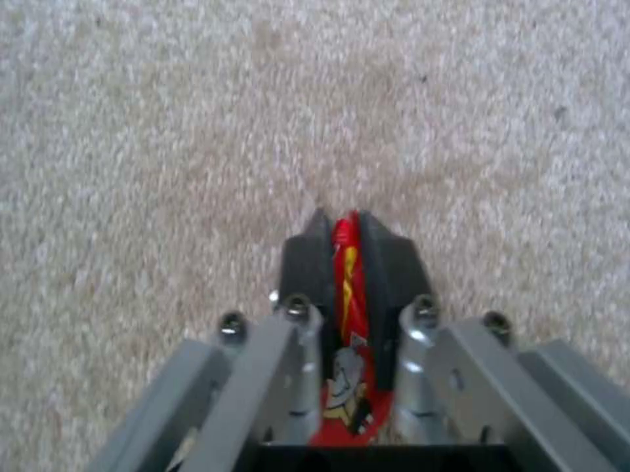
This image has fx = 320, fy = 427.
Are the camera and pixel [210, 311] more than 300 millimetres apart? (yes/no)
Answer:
no
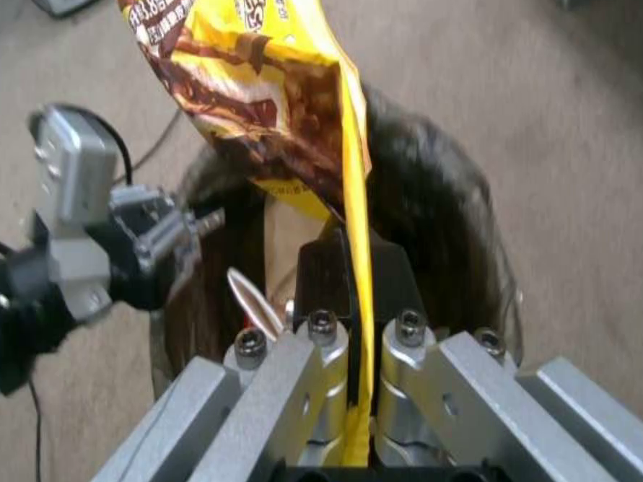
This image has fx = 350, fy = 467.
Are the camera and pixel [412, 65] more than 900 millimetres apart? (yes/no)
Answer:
no
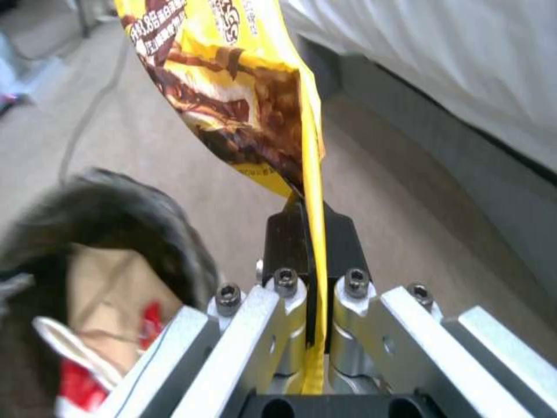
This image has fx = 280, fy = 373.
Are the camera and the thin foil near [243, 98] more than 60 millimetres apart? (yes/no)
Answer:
yes
